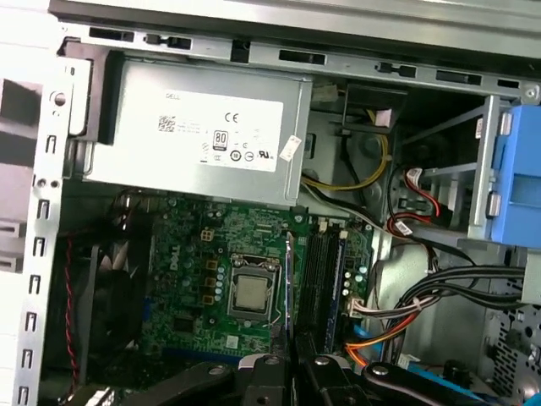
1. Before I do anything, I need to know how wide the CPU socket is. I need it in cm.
4
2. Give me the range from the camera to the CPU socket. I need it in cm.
34
